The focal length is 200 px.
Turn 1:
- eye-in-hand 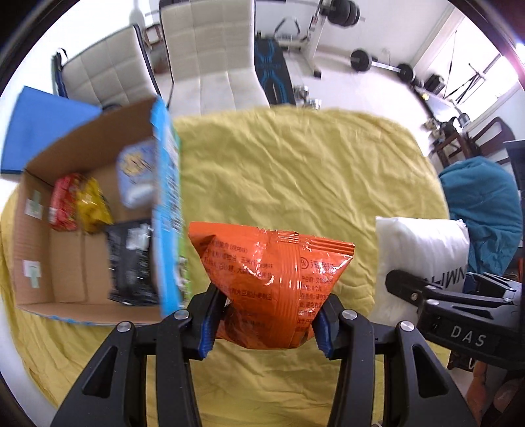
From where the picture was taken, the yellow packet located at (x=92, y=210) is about 21.9 cm away.
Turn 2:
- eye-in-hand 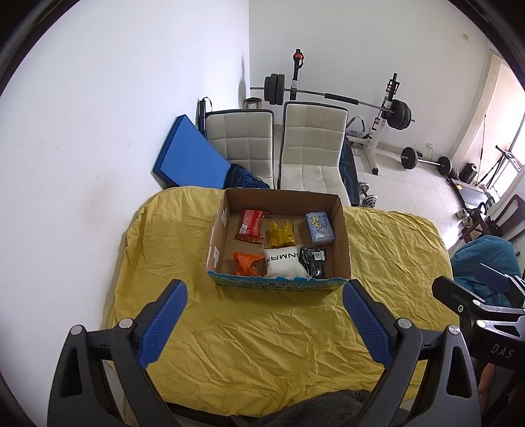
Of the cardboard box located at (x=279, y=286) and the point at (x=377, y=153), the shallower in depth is the cardboard box located at (x=279, y=286).
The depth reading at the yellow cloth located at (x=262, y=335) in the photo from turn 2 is 43.0 cm.
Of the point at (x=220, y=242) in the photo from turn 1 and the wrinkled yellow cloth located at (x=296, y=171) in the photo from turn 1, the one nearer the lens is the point at (x=220, y=242) in the photo from turn 1.
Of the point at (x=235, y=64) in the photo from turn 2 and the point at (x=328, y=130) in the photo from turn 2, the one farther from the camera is the point at (x=235, y=64) in the photo from turn 2.
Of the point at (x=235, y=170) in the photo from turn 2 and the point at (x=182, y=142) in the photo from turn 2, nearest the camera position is the point at (x=182, y=142) in the photo from turn 2.
